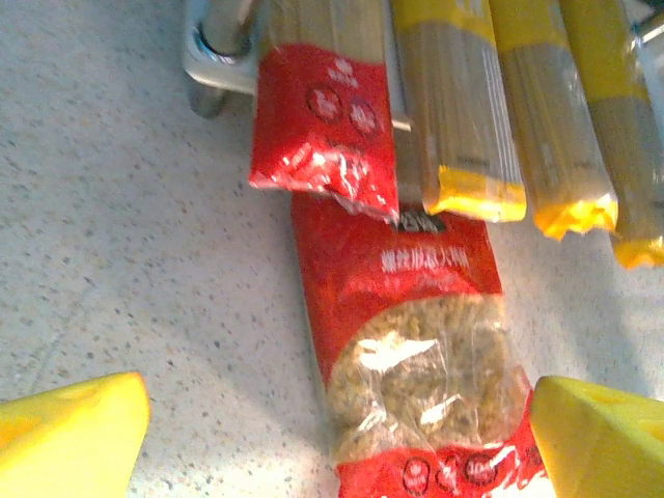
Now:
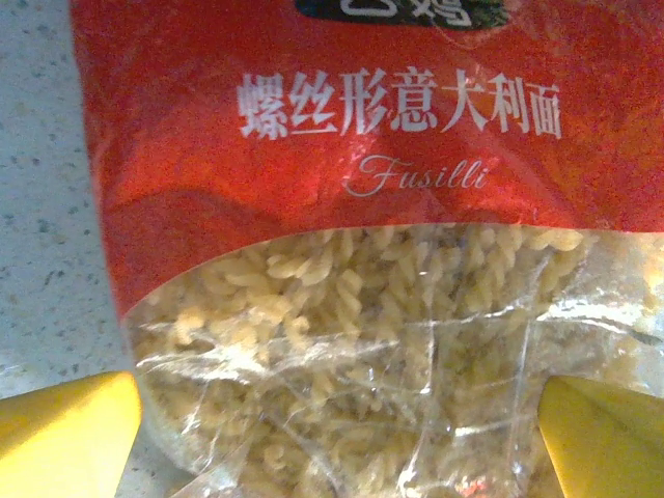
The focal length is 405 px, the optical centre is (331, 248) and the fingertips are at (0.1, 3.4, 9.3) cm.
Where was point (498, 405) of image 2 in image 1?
[468, 362]
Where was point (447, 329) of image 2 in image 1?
[448, 334]
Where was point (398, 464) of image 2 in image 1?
[442, 390]
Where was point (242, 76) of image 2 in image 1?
[381, 250]
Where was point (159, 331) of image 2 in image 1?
[358, 347]
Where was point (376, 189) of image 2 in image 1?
[421, 287]
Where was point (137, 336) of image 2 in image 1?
[350, 351]
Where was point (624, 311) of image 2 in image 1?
[495, 323]
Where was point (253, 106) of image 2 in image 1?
[386, 261]
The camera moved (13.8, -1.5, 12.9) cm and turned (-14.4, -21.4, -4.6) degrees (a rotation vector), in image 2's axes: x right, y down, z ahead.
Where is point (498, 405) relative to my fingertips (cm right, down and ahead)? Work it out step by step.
Match in image 1: (468, 362)
Lens distortion: small
With the camera's turn undone = (468, 362) rotated by (14.4, 21.4, 4.6) degrees = (651, 289)
Shift in x = 651 - 498 = 153 px
Pixels from centre = 651 - 331 = 320 px
Depth = (focal length * move right - pixels from centre * move ahead) / shift = (405 * 13.8 - 320 * 12.9) / 153 = (5589 - 4128) / 153 = 1461 / 153 = 9.5 cm
Right of the camera = (x - centre x) * depth / focal length = (498 - 331) * 9.5 / 405 = 3.9 cm
Down from the camera = (y - centre y) * depth / focal length = (405 - 248) * 9.5 / 405 = 3.7 cm
Offset = (right, down, depth) - fingertips = (3.9, 3.7, 9.5) - (0.1, 3.4, 9.3) = (3.8, 0.3, 0.2) cm
Is that point where the fingertips would close? maybe
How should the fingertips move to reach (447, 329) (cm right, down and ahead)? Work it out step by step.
Match in image 1: (448, 334)
Lens distortion: small
With the camera's turn undone = (448, 334) rotated by (14.4, 21.4, 4.6) degrees = (631, 254)
Shift in x = 631 - 447 = 184 px
Pixels from centre = 631 - 331 = 300 px
Depth = (focal length * move right - pixels from centre * move ahead) / shift = (405 * 13.8 - 300 * 12.9) / 184 = (5589 - 3870) / 184 = 1719 / 184 = 9.3 cm
Right of the camera = (x - centre x) * depth / focal length = (447 - 331) * 9.3 / 405 = 2.7 cm
Down from the camera = (y - centre y) * depth / focal length = (329 - 248) * 9.3 / 405 = 1.9 cm
Offset = (right, down, depth) - fingertips = (2.7, 1.9, 9.3) - (0.1, 3.4, 9.3) = (2.6, -1.5, 0.0) cm
Is that point where the fingertips would close? maybe
